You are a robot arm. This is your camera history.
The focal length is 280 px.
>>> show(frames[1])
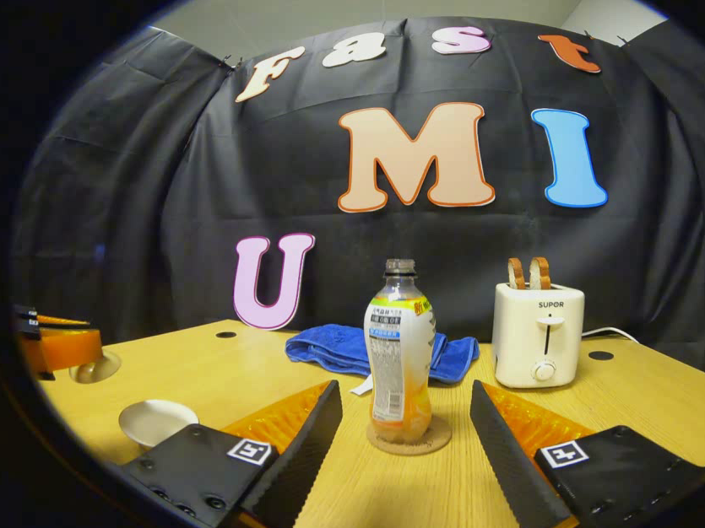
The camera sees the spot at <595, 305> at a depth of 42.3 cm.
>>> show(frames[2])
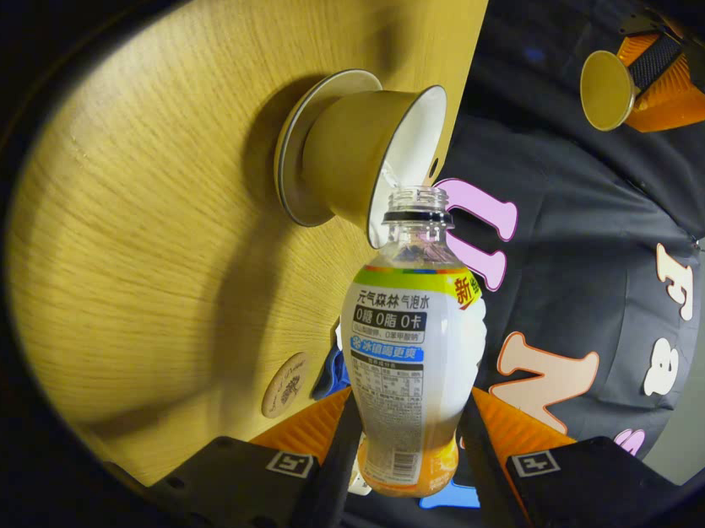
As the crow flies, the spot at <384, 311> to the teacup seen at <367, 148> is 7.7 cm.
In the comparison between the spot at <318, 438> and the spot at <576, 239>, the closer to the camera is the spot at <318, 438>.
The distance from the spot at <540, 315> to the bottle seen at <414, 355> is 66.9 cm.
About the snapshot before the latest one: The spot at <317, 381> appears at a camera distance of 42.4 cm.
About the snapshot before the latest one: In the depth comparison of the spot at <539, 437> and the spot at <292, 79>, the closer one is the spot at <539, 437>.
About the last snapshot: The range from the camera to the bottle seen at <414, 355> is 9.0 cm.
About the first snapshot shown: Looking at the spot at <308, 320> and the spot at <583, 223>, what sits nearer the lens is the spot at <583, 223>.
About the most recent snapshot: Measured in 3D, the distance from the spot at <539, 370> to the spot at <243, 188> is 73.9 cm.
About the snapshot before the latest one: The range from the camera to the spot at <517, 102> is 47.7 cm.
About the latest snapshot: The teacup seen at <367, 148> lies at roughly 10.7 cm from the camera.
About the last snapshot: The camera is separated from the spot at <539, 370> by 51.2 cm.
